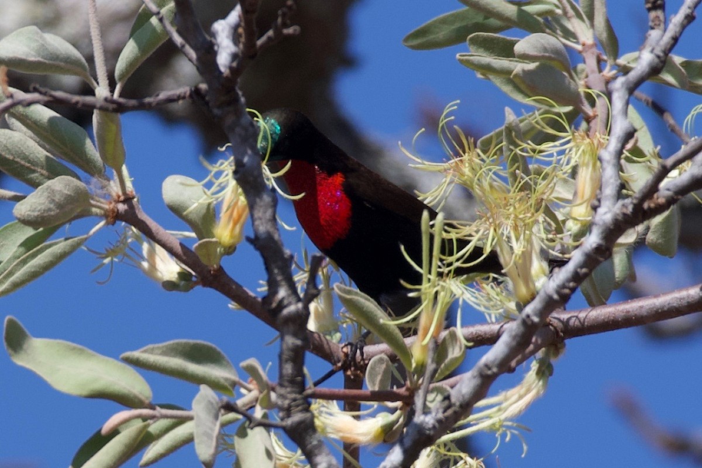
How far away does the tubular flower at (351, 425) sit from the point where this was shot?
13 inches
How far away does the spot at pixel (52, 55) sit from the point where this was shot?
13 inches
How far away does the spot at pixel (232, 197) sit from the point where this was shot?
14 inches
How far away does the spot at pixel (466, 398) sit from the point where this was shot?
12 inches
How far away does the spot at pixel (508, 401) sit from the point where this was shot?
13 inches
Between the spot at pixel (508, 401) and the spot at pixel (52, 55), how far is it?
6 inches
